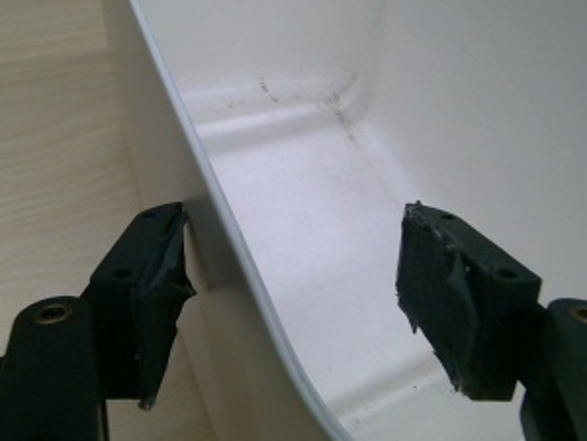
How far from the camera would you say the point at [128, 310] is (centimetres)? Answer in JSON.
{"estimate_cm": 6.8}
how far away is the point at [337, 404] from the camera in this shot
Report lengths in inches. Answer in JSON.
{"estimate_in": 7.8}
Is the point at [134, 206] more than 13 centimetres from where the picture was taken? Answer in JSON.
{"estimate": true}
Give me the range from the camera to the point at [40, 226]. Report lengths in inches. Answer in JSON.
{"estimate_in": 8.4}
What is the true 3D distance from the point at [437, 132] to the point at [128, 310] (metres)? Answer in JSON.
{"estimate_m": 0.248}
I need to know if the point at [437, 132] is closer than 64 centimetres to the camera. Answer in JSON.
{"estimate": true}
